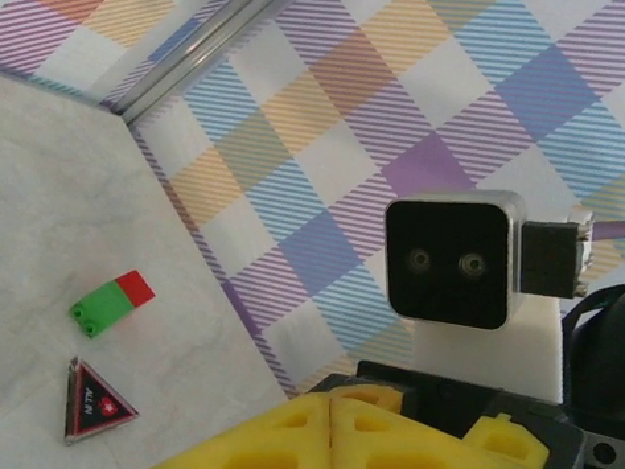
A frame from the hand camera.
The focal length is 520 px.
Operator: How far away from the viewer does the green-and-red block at [112, 303] sit, in centimetres?
Robot: 44.2 cm
Operator: What's the z-distance of the spot at [451, 424] from the camera, in centimetres?
Robot: 16.1 cm
Operator: Depth comparison between the spot at [394, 282] and the spot at [142, 301]: which is farther?
Robot: the spot at [142, 301]
